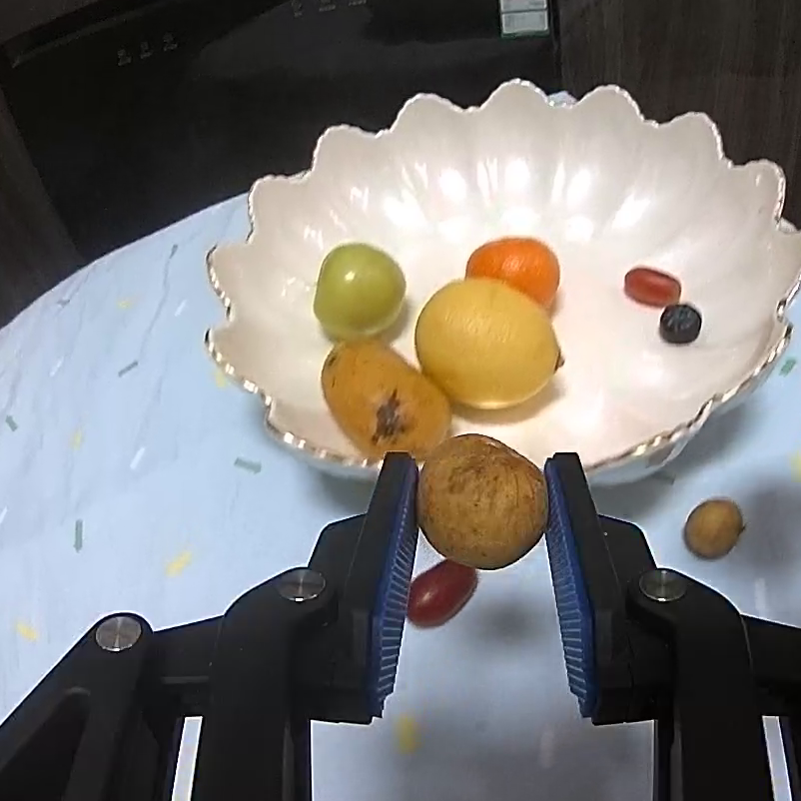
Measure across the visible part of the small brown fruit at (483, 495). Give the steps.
Actual size ≈ 2.6 cm
Opposite edges: (473, 569), (491, 437)
Size in the image = sqrt((491 - 473)^2 + (569 - 437)^2) = 133 px
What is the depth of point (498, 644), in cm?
20.3
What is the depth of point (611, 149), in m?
0.361
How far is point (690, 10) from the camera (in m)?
0.504
